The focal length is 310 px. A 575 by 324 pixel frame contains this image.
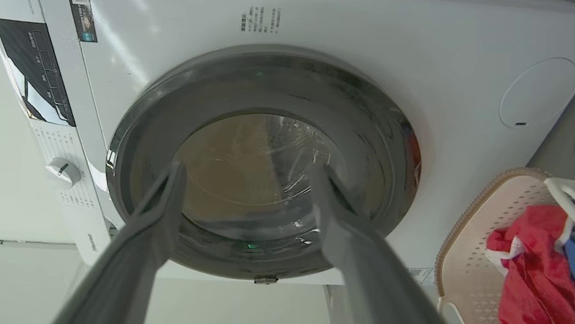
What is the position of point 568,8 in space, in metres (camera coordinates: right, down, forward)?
(0.354, -0.194, 0.428)

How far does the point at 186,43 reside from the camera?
1.226 ft

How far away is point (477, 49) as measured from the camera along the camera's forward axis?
431 mm

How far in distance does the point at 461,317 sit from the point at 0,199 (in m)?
1.678

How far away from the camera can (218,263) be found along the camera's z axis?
2.056 ft

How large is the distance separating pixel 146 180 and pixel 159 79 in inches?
6.66

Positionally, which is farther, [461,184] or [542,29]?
[461,184]

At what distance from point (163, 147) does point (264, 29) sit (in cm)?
21.6

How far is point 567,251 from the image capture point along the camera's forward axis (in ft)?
1.345

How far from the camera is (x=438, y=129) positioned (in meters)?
0.503

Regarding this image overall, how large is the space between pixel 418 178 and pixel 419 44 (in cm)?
19.8

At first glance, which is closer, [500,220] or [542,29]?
[542,29]

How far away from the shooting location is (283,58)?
0.359 metres

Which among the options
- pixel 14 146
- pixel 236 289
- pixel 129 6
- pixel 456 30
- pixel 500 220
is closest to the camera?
pixel 129 6

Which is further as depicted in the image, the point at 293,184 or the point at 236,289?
the point at 236,289

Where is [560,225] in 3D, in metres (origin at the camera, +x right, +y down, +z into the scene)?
(0.327, 0.076, 0.418)

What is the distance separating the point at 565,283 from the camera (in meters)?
0.410

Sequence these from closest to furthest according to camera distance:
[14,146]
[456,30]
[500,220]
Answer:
[456,30] → [500,220] → [14,146]

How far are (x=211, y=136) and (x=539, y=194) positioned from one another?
473 millimetres

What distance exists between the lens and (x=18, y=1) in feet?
1.068

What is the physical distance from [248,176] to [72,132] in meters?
0.295

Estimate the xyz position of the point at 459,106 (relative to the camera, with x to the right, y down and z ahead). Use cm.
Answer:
(24.3, -8.0, 48.1)

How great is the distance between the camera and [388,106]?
41.5 centimetres
